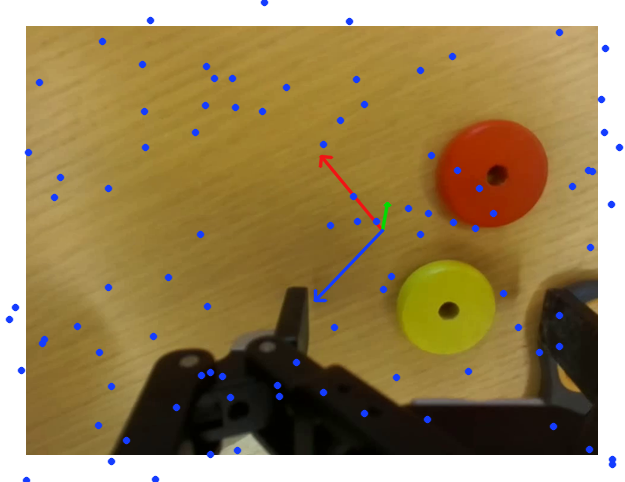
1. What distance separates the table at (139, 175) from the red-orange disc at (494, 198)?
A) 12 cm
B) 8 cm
A)
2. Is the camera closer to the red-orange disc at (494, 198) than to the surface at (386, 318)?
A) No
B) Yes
B)
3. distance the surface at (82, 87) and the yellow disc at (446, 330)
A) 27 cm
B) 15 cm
B)
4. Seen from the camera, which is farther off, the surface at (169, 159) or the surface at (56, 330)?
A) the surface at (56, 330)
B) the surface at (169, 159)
A)
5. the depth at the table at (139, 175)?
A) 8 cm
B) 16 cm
B)
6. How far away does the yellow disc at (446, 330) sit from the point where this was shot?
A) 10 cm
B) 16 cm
B)
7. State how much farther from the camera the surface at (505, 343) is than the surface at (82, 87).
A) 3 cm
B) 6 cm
A)
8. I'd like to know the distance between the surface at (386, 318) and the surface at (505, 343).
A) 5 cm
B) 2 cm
A)
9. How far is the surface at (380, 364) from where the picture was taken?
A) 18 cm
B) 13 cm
A)
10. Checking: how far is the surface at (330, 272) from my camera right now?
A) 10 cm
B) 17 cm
B)
